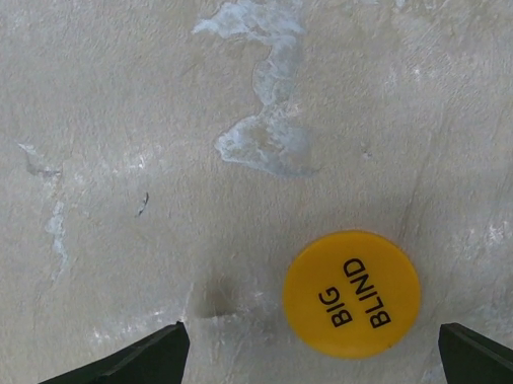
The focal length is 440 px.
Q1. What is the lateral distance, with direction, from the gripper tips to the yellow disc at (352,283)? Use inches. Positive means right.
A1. 0.5

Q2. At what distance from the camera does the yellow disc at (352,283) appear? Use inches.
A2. 6.1

